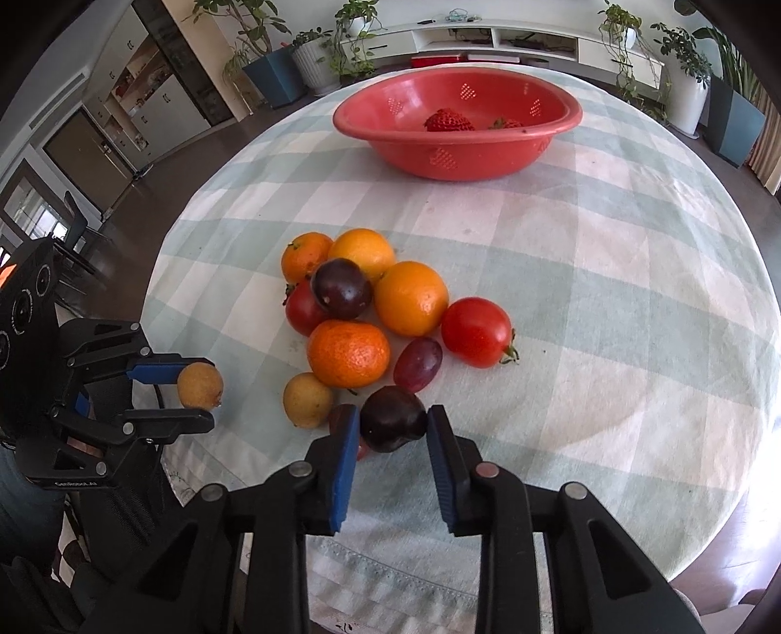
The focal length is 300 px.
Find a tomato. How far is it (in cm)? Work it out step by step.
Location: (478, 333)
Edges: (470, 297), (485, 367)
Size in the image = √((485 - 470)² + (367 - 297)²) = 72 px
Real size ≈ 3.2 cm
Distance from the camera = focal length · real size / size in the image = 300 · 3.2 / 72 = 13.3 cm
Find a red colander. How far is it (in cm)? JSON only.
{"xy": [386, 113], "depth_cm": 22.7}
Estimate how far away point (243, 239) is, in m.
0.238
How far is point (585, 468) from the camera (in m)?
0.105
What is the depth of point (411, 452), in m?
0.131
